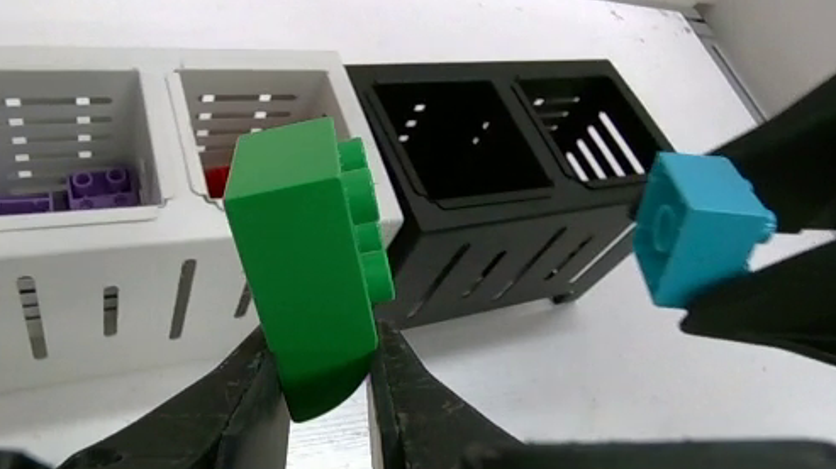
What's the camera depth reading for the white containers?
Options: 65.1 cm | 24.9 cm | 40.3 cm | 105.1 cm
24.9 cm
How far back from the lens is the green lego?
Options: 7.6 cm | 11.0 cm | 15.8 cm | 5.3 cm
11.0 cm
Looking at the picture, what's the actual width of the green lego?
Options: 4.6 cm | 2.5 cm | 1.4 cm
2.5 cm
